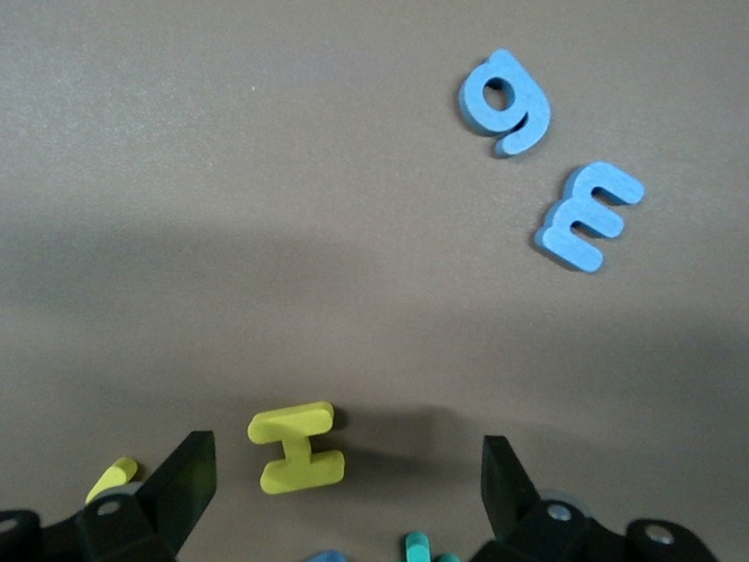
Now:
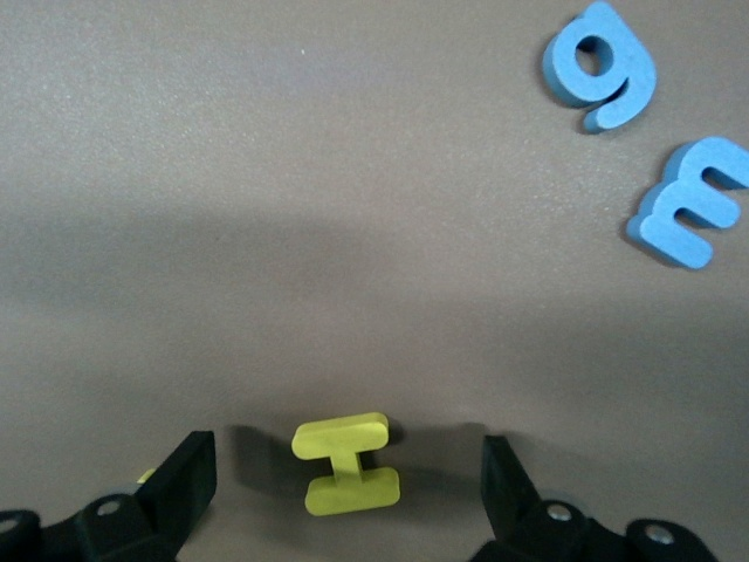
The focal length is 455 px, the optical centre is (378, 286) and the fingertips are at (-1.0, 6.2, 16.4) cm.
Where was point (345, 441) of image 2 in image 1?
[295, 427]
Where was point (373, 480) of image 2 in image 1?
[321, 461]
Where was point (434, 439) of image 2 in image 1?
[374, 423]
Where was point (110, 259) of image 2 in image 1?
[83, 269]
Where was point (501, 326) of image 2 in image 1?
[430, 323]
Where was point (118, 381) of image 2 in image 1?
[91, 378]
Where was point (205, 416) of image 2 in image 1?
[171, 408]
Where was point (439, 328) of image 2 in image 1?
[378, 326]
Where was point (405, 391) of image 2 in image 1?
[348, 382]
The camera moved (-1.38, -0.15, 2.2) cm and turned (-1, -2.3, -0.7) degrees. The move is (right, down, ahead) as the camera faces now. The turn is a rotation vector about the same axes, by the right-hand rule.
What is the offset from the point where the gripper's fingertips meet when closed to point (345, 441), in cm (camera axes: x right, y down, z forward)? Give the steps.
Same point in image 1: (295, 427)
Lens distortion: small
With the camera's turn undone = (295, 427) rotated by (1, 2.3, 0.7) degrees = (312, 417)
Parallax in x = 312 - 345 = -33 px
Pixels from centre = 312 - 378 = -66 px
Depth = (focal length × move right - pixels from centre × move ahead) / parallax = (455 × (-1.38) - (-66) × 2.2) / (-33) = (-627.9 - (-145.2)) / (-33) = -482.7 / (-33) = 14.6 cm
Right of the camera = (x - centre x) × depth / focal length = (345 - 378) × 14.6 / 455 = -1.1 cm
Down from the camera = (y - centre y) × depth / focal length = (441 - 286) × 14.6 / 455 = 5.0 cm
Offset = (right, down, depth) - fingertips = (-1.1, 5.0, 14.6) - (-1.0, 6.2, 16.4) = (-0.1, -1.2, -1.8) cm
Between the fingers? maybe
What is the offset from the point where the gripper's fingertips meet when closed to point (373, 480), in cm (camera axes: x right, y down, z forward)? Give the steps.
Same point in image 1: (321, 461)
Lens distortion: small
With the camera's turn undone = (321, 461) rotated by (1, 2.3, 0.7) degrees = (338, 451)
Parallax in x = 338 - 373 = -35 px
Pixels from centre = 338 - 378 = -40 px
Depth = (focal length × move right - pixels from centre × move ahead) / parallax = (455 × (-1.38) - (-40) × 2.2) / (-35) = (-627.9 - (-88)) / (-35) = -539.9 / (-35) = 15.4 cm
Right of the camera = (x - centre x) × depth / focal length = (373 - 378) × 15.4 / 455 = -0.2 cm
Down from the camera = (y - centre y) × depth / focal length = (480 - 286) × 15.4 / 455 = 6.6 cm
Offset = (right, down, depth) - fingertips = (-0.2, 6.6, 15.4) - (-1.0, 6.2, 16.4) = (0.8, 0.4, -1.0) cm
Between the fingers? yes
